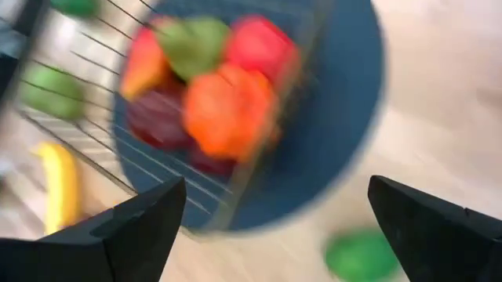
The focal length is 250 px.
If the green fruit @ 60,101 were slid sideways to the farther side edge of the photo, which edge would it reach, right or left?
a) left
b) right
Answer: b)
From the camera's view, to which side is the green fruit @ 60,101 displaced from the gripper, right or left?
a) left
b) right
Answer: a)
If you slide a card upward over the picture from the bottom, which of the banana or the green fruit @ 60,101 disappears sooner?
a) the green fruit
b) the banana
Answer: b)
